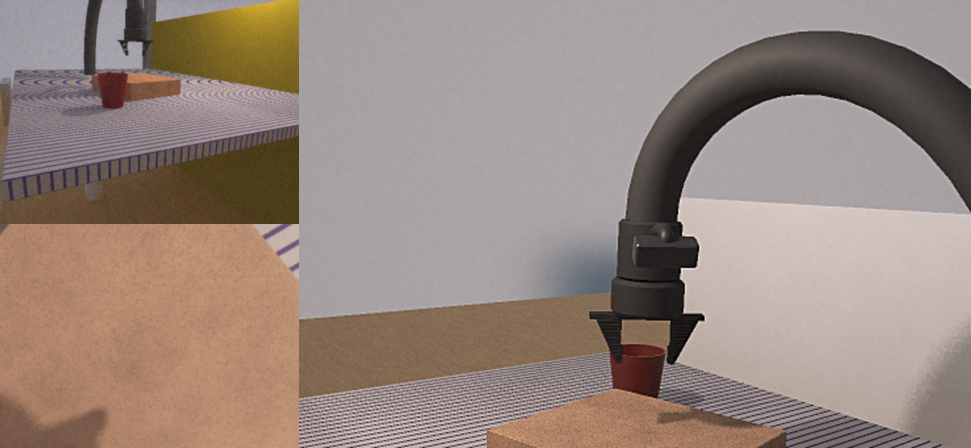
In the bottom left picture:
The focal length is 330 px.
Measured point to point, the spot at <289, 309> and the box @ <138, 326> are 3.5 inches apart.
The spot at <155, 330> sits 8.0 inches from the camera.
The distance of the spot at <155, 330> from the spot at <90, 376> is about 2.0 inches.
